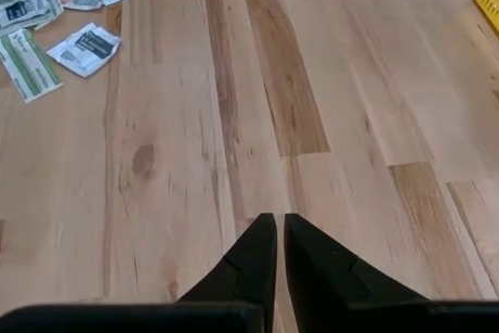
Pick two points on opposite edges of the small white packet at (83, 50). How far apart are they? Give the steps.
Physical size ~ 5.4 cm
Endpoints: (65, 66), (107, 31)
Size in the image = sqrt((107 - 65)**2 + (66 - 31)**2) = 55 px
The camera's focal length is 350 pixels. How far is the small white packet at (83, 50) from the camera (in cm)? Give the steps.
Depth = focal length * physical size / size in the image = 350 * 5.4 / 55 = 34.4 cm
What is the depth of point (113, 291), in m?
0.229
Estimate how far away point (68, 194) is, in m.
0.261
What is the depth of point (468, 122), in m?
0.317
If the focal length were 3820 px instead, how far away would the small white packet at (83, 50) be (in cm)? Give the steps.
Depth = focal length * physical size / size in the image = 3820 * 5.4 / 55 = 375.1 cm
